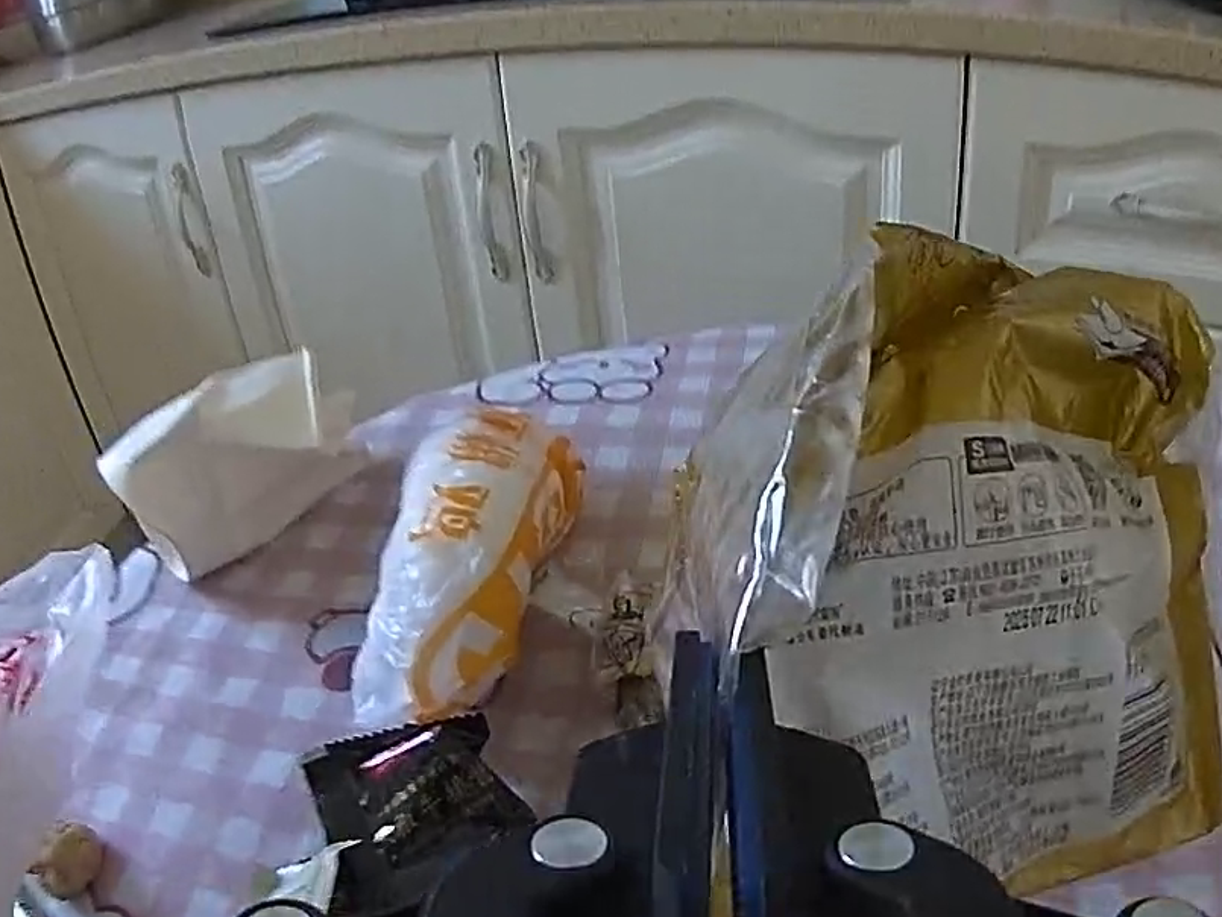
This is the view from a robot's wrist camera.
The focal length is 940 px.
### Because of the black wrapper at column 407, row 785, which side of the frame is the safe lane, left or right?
Right.

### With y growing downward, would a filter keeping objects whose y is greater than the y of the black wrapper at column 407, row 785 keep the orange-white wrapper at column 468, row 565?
No.

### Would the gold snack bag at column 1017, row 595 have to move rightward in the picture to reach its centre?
No.

